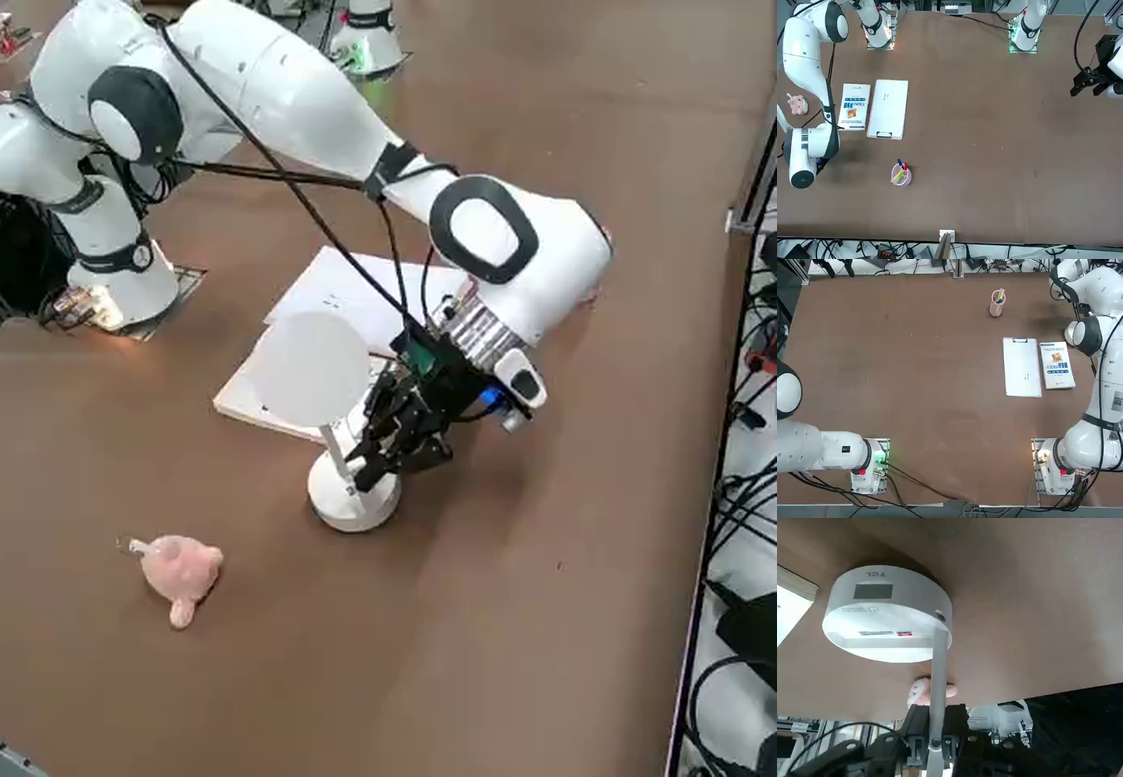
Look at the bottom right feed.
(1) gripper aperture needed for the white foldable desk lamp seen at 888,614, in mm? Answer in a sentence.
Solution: Side to side, the width of the white foldable desk lamp seen at 888,614 is about 105 mm.
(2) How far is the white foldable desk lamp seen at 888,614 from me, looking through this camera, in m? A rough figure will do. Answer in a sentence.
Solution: The distance between the lens and the white foldable desk lamp seen at 888,614 is 0.17 m.
